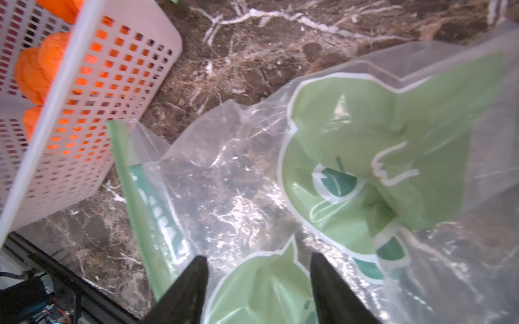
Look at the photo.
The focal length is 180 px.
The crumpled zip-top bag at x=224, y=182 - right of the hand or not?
nope

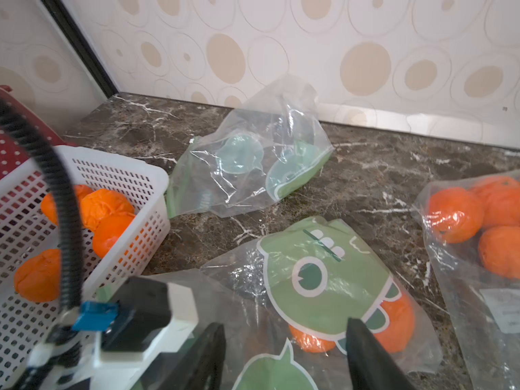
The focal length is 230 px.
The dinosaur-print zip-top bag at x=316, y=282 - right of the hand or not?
yep

